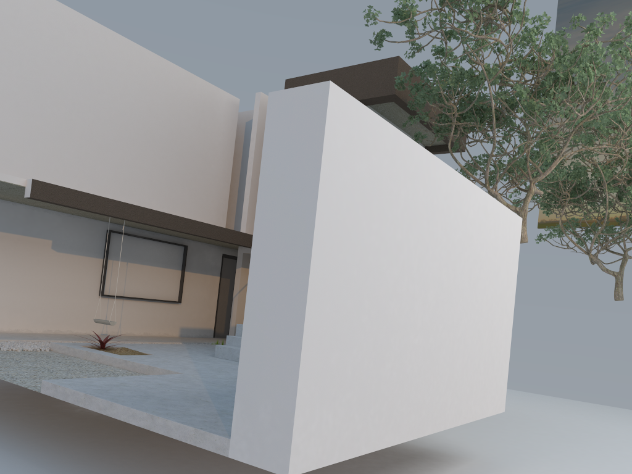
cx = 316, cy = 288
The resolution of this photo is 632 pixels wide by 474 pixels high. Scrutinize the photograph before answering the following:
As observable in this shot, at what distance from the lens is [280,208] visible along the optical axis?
3.39 meters

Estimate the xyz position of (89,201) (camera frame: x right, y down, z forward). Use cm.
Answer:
(-338, -130, 811)

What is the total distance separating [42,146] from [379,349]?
8.10 meters

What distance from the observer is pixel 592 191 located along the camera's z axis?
45.6ft

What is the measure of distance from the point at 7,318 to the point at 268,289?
7.57 meters

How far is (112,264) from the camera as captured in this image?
10669mm

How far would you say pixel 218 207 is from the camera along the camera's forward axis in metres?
12.9

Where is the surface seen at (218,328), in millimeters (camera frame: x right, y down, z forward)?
(-2365, 971, 13176)

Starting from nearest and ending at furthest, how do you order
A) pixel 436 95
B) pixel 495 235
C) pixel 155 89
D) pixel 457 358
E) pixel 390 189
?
pixel 390 189 → pixel 457 358 → pixel 495 235 → pixel 436 95 → pixel 155 89

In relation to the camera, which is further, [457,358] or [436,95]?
[436,95]

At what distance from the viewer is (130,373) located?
6.50 metres

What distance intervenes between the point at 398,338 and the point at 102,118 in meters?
8.51

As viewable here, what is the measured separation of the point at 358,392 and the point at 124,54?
954 centimetres

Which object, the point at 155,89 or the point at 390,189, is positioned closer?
the point at 390,189

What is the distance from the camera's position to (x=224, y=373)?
6534mm

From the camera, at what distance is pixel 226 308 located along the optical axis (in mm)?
13358

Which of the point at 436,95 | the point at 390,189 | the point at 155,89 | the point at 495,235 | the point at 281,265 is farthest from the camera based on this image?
the point at 155,89

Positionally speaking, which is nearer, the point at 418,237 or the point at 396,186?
the point at 396,186

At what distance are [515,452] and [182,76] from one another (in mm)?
9842

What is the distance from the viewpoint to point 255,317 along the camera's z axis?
135 inches

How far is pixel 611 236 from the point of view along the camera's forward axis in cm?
1438

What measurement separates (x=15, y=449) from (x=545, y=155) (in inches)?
337

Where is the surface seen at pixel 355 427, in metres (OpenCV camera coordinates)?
(0.27, 0.96, 3.76)
